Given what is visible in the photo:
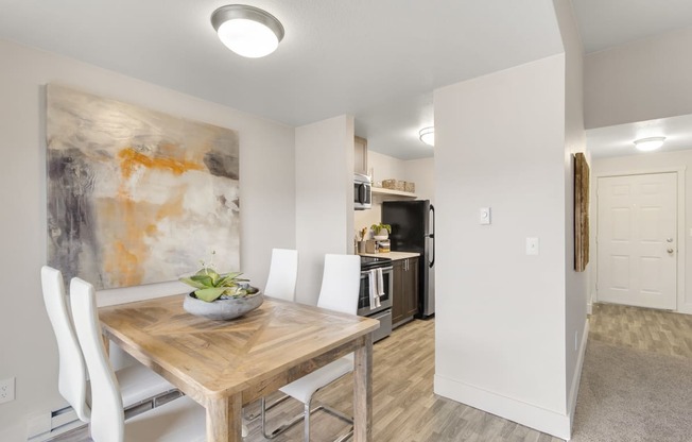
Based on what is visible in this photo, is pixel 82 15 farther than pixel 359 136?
No

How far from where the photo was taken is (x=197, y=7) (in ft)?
5.20

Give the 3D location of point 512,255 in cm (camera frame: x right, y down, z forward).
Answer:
(112, 23, 216)

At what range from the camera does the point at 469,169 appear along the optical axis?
235 centimetres

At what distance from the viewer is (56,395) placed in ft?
6.66

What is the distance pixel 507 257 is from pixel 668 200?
411cm

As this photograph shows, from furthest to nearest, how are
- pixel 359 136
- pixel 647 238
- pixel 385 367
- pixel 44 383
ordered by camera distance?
pixel 647 238 > pixel 359 136 > pixel 385 367 > pixel 44 383

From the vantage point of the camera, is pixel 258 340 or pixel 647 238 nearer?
pixel 258 340

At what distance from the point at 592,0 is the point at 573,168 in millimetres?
1161

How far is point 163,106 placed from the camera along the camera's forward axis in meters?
2.53

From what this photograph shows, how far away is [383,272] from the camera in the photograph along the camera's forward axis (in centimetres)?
360

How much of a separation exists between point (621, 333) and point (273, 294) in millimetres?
3974

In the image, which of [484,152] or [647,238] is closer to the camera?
[484,152]

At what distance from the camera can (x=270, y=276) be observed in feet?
8.73

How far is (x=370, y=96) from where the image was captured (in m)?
2.69

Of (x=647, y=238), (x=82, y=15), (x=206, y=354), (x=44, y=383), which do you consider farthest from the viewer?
(x=647, y=238)

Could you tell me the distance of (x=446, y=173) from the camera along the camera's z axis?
2461 millimetres

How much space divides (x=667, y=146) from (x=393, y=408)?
4.73 meters

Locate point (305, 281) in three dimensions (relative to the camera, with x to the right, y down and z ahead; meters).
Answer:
(-0.45, 0.65, 3.51)

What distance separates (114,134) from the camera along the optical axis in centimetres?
223

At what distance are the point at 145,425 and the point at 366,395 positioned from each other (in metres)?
0.98

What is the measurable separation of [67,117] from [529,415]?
11.5 ft

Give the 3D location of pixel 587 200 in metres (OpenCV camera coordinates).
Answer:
(2.05, -0.18, 2.73)
